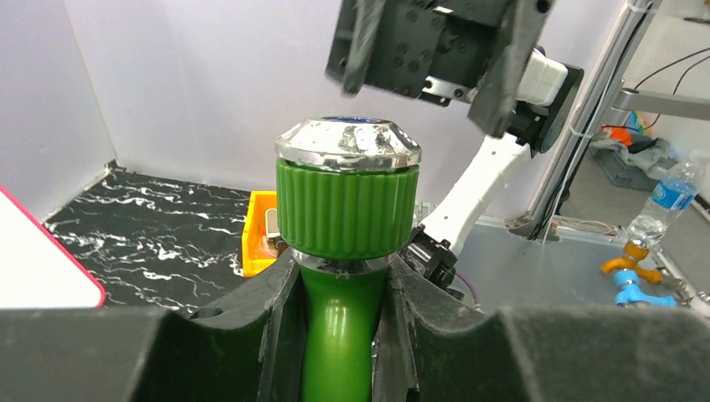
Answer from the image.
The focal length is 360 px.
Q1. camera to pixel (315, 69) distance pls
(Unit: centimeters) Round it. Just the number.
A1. 71

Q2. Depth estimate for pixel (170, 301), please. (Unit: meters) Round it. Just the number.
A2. 0.59

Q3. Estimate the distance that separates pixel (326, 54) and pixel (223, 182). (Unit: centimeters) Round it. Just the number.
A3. 41

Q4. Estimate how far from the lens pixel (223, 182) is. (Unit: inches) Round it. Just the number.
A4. 35

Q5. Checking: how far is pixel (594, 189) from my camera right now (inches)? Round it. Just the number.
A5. 96

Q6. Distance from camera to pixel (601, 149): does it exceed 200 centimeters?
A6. Yes

